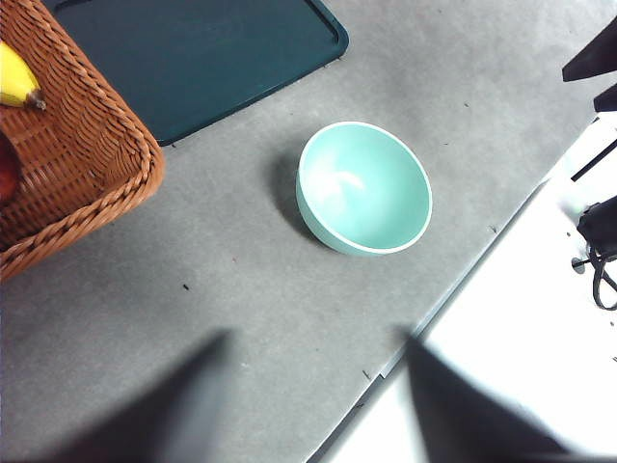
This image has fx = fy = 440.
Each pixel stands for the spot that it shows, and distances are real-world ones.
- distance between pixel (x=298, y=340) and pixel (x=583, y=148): 47.7 cm.
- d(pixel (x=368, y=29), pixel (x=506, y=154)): 21.9 cm.
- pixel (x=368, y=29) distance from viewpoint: 51.4 cm.
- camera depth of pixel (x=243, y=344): 32.6 cm.
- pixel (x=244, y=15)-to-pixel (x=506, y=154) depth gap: 7.2 cm.
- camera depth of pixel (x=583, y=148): 57.9 cm.
